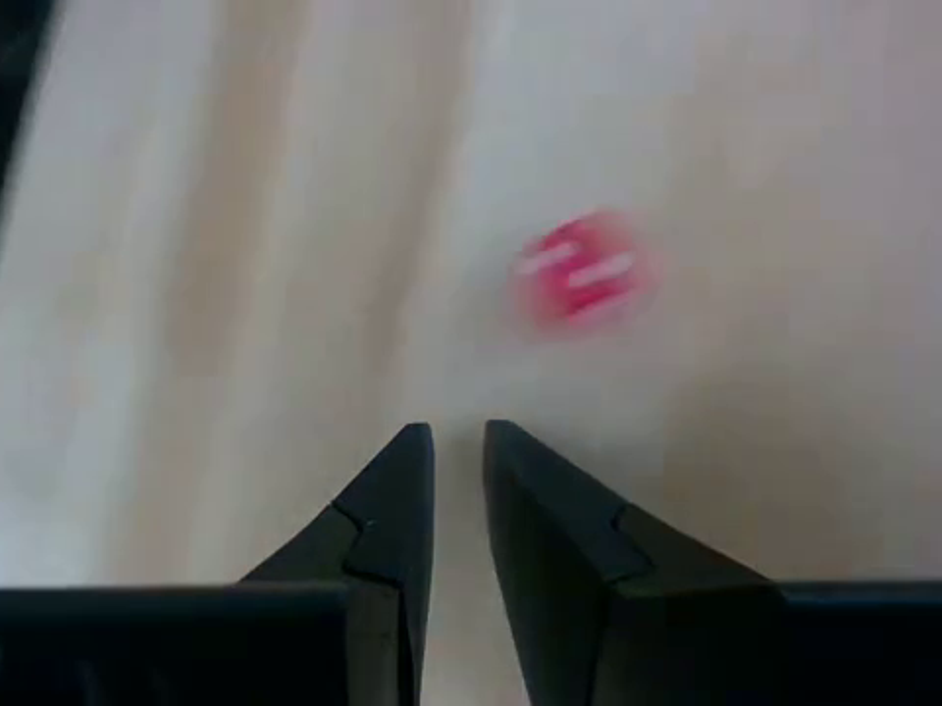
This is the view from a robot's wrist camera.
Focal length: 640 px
What's the camera depth reading for the small red die?
A. 5 cm B. 11 cm C. 23 cm D. 2 cm
-> B. 11 cm
Do you know how wide the small red die is? (in centimetres) A rough figure will do.
-> 2 cm
